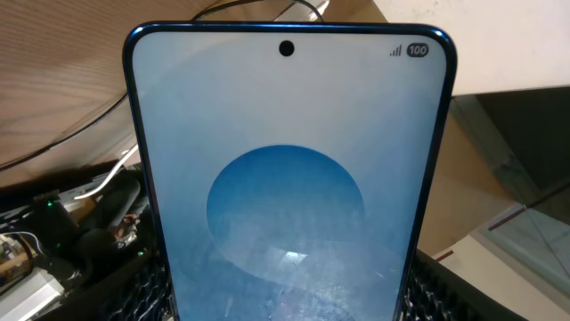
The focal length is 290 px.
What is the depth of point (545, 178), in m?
0.83
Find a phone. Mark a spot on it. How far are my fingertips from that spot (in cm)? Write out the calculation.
Where the fingertips would meet: pixel (284, 263), depth: about 9.5 cm
Phone: pixel (289, 111), depth: about 7.3 cm
Forward = object depth - fingertip depth = 7.3 - 9.5 = -2.2 cm
Right of the fingertips: about 0.2 cm
Down from the fingertips: about -4.6 cm
Straight-line distance = sqrt(forward^2 + right^2 + down^2) = sqrt((-2.2)^2 + 0.2^2 + (-4.6)^2) = 5.1 cm
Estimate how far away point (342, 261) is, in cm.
8.8
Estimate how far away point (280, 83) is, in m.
0.07
